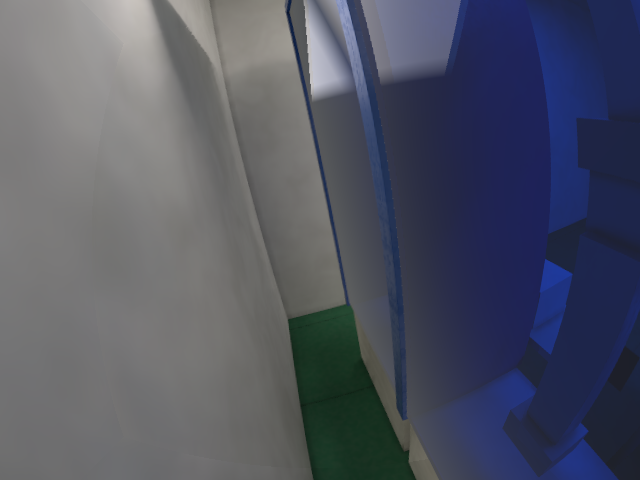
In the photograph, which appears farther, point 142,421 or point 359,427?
point 359,427

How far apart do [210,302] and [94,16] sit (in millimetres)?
757

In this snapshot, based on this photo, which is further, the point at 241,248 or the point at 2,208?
the point at 241,248

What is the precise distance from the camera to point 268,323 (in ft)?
5.564

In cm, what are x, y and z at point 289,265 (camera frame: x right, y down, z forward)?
(-30.1, 25.2, 285.5)

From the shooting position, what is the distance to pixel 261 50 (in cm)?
215.1

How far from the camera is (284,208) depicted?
2662 mm

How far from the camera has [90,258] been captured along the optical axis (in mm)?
301

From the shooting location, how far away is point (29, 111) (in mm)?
192

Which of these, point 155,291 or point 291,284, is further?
point 291,284

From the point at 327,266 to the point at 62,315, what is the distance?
2736mm

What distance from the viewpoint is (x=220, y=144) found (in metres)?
1.506

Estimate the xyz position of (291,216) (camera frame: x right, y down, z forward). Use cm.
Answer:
(-26.6, -21.9, 269.8)

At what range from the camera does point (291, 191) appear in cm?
262.2

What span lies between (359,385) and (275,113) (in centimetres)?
235.4

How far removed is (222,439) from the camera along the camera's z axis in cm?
51.8

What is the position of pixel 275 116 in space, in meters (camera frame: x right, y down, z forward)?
(-0.390, -1.084, 2.376)

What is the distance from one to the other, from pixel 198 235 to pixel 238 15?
235.0 cm

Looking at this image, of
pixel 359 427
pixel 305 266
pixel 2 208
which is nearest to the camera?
pixel 2 208

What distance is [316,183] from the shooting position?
2636mm

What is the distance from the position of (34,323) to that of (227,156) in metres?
1.636

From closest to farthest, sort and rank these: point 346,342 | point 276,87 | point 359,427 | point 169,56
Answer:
point 169,56 → point 359,427 → point 276,87 → point 346,342

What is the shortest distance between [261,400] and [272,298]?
129.4 cm
